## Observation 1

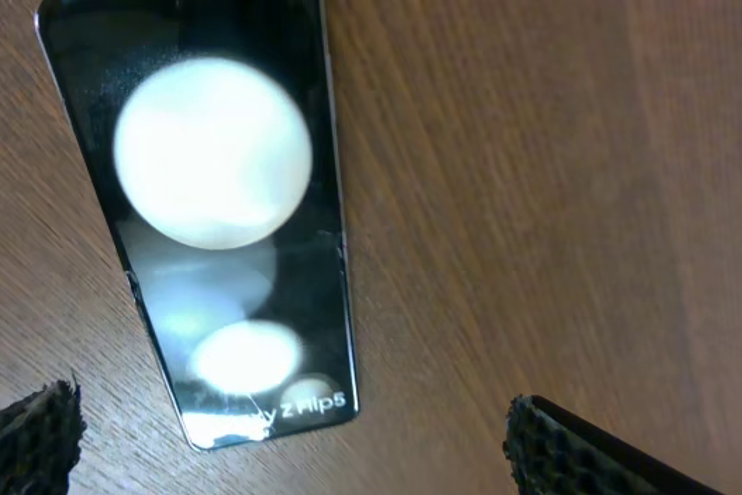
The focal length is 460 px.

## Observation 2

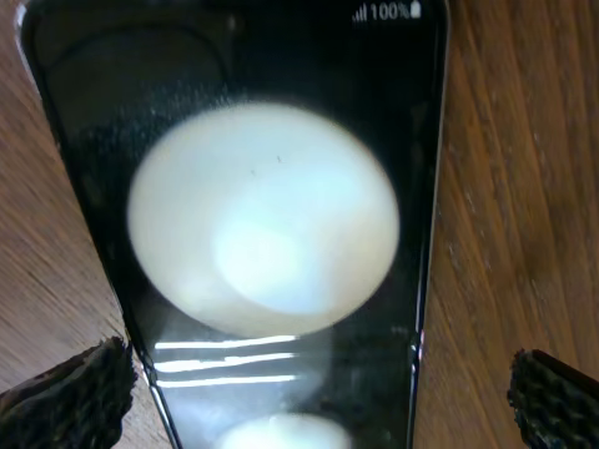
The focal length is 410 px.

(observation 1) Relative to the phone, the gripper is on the right.
